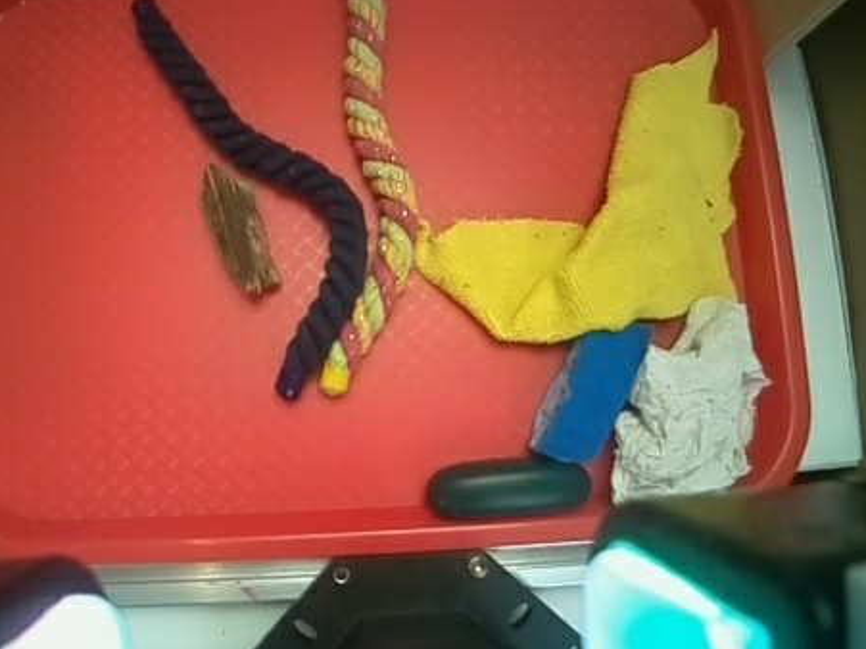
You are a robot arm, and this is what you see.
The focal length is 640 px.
In reality, the wood chip is two centimetres wide.
At its longest, the wood chip measures roughly seven centimetres.
